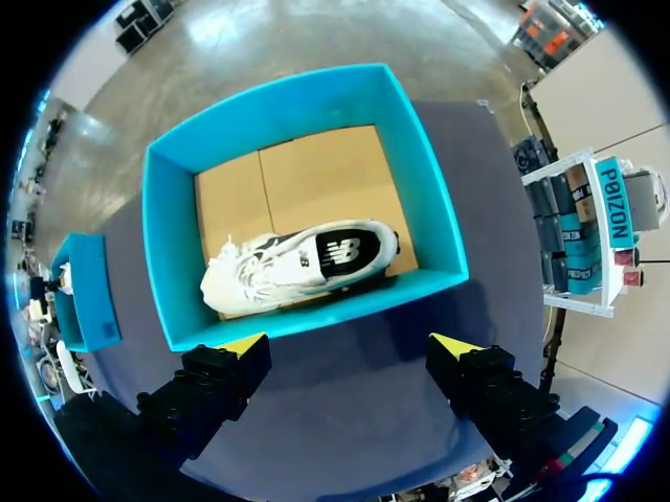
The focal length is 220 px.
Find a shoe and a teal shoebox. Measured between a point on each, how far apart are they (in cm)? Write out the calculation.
Shoe: pixel (264, 274), depth ≈ 24.4 cm
Teal shoebox: pixel (283, 110), depth ≈ 25.8 cm
Offset across the image ≈ 23.4 cm
Depth offset = 25.8 − 24.4 = 1.4 cm
Total distance = √(offset across the image² + depth offset²) = √(23.4² + 1.4²) = 23.4 cm
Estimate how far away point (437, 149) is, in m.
0.357
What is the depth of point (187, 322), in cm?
24.6
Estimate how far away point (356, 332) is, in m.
0.345
